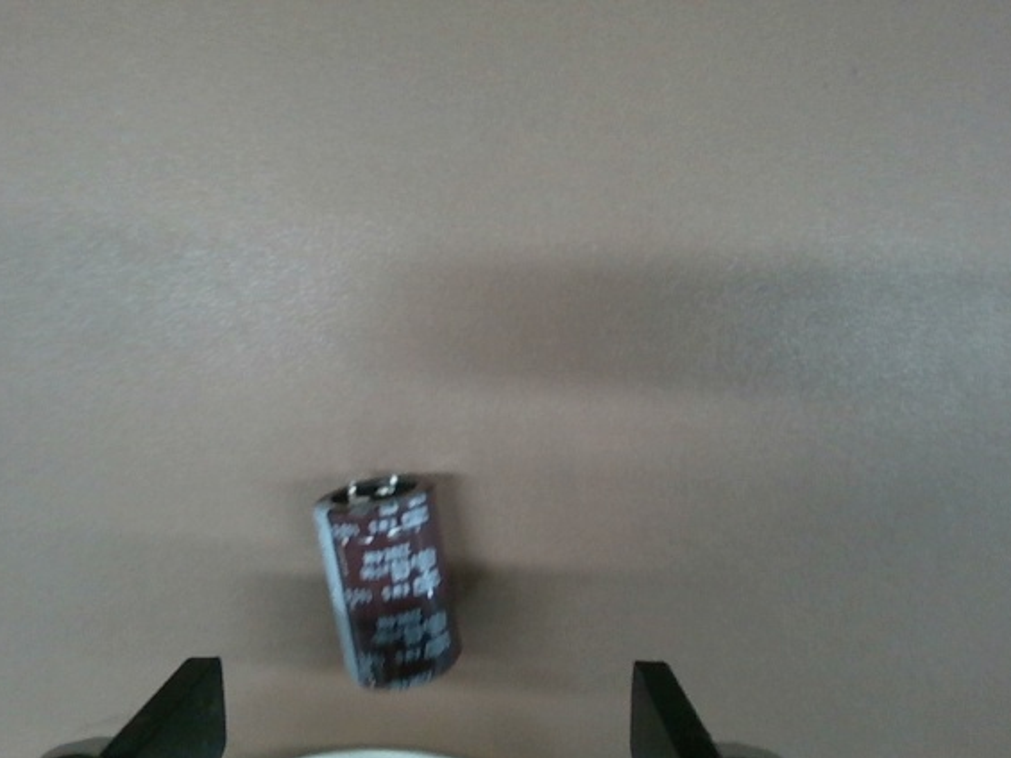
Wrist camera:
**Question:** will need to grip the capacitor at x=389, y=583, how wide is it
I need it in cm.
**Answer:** 3 cm

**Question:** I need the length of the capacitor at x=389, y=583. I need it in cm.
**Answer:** 5 cm

